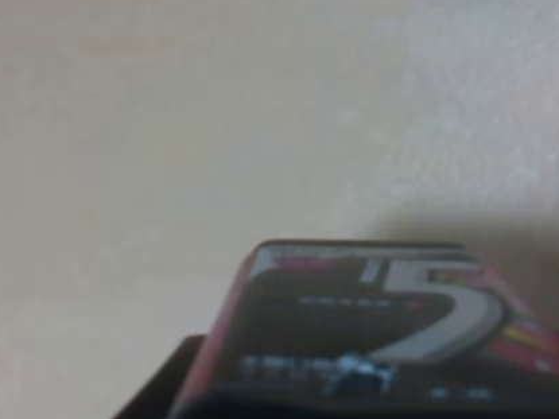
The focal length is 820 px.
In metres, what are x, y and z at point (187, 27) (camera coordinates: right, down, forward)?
(-0.025, -0.050, 0.225)

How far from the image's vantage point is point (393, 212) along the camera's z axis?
0.211 meters

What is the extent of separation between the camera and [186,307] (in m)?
0.208

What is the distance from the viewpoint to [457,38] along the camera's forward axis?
0.223 m

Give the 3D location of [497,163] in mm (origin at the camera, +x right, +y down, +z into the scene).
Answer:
(58, -12, 213)

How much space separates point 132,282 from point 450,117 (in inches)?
3.68

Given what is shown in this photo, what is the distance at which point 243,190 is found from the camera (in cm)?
21.4

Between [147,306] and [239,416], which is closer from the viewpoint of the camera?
[239,416]

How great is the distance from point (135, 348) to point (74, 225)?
3.5cm

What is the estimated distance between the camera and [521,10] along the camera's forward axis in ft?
0.737

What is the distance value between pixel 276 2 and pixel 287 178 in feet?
0.167

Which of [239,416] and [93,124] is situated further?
[93,124]

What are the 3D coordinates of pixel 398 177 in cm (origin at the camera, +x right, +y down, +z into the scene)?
(3.1, -0.8, 21.3)

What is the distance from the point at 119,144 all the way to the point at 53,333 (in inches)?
1.98

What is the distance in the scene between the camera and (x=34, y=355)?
20.8cm

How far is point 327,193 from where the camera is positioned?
213 millimetres

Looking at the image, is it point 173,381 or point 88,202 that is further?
point 88,202

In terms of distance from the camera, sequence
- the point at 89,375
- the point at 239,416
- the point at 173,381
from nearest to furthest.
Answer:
the point at 239,416 → the point at 173,381 → the point at 89,375

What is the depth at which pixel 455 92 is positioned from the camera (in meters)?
0.219

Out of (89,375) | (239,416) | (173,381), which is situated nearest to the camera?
(239,416)

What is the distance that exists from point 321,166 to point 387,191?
0.019 metres

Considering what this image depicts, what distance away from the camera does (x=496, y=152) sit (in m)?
0.214

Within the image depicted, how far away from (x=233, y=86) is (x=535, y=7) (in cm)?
8.7
